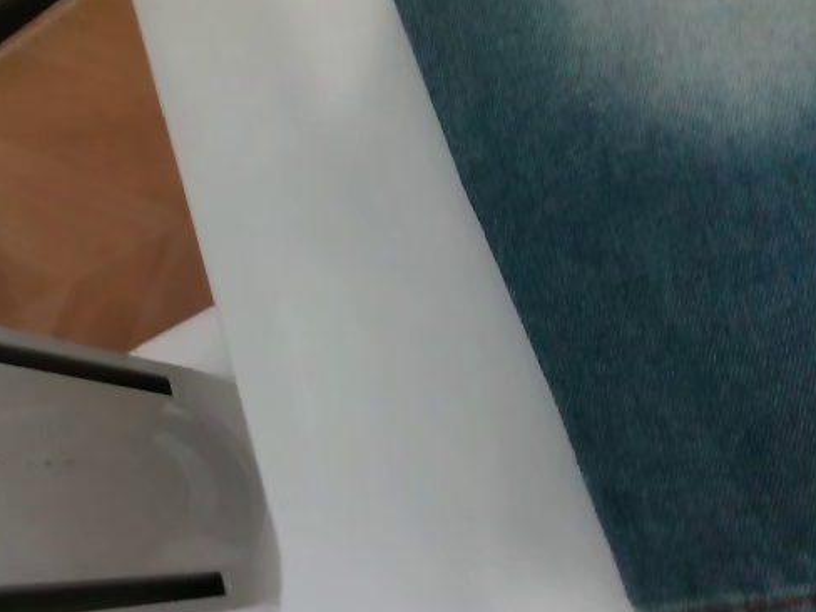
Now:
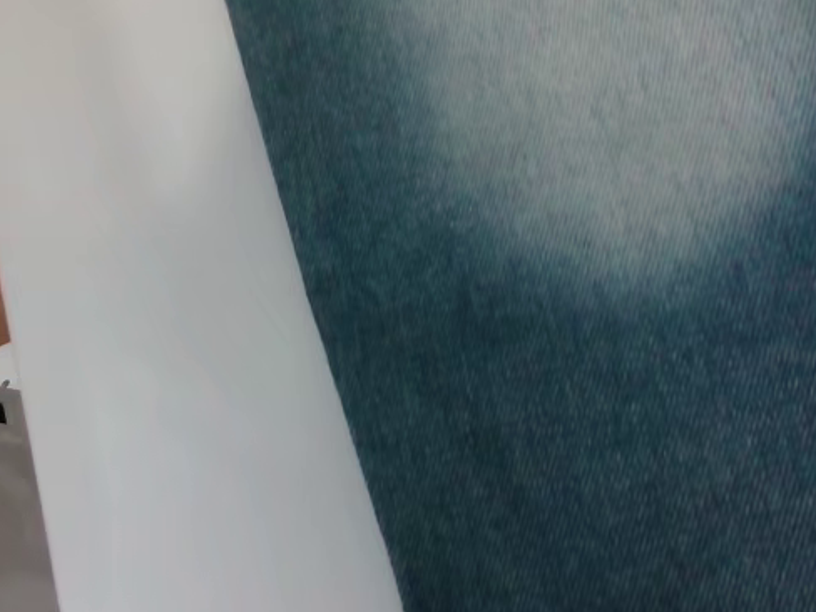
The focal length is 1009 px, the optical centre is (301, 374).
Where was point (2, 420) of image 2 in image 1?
[168, 392]
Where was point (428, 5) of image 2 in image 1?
out of view
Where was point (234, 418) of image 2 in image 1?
[404, 300]
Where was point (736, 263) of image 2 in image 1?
out of view
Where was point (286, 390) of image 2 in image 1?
[449, 270]
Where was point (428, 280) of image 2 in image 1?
[573, 156]
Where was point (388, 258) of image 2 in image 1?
[535, 142]
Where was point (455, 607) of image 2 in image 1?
[617, 438]
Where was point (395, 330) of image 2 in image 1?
[545, 204]
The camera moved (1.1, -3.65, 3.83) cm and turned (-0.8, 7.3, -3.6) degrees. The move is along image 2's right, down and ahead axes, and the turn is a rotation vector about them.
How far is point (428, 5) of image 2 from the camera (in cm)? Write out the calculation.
Same point in image 1: out of view, so can't triangulate
Depth by eye ~ 25.4 cm
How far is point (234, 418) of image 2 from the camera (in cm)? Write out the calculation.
Same point in image 1: (404, 300)
Lens distortion: small
Without the rotation = (404, 300) rotated by (0.8, -7.3, 3.6) degrees = (280, 289)
Shift in y = 289 - 418 = -129 px
Pixels from centre = 289 - 374 = -85 px
Depth = (focal length * move down - pixels from centre * move ahead) / shift = (1009 * (-3.65) - (-85) * 3.83) / (-129) = (-3682.85 - (-325.55)) / (-129) = -3357.3 / (-129) = 26.0 cm
